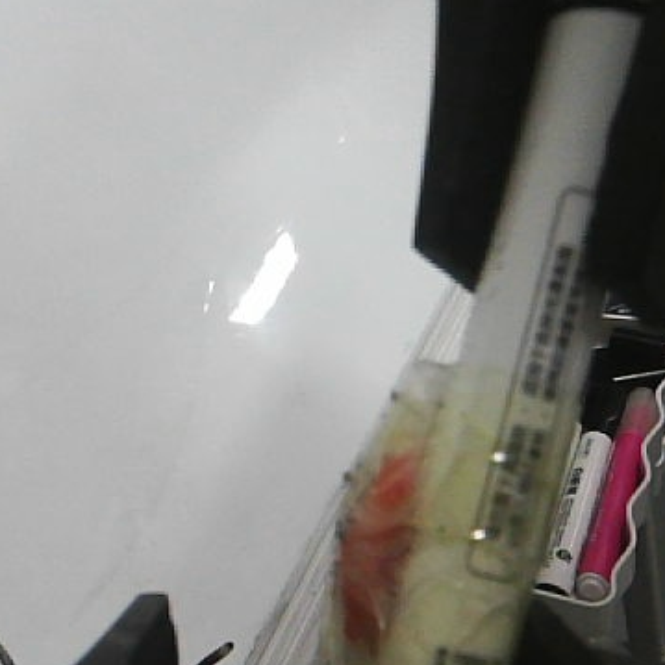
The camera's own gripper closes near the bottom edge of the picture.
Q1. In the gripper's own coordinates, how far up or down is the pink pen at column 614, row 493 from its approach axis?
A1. Down 0.126 m

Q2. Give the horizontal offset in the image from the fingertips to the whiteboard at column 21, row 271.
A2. Left 0.085 m

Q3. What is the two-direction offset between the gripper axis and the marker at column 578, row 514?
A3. Right 0.121 m; down 0.134 m

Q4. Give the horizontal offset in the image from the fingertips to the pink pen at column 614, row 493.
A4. Right 0.139 m

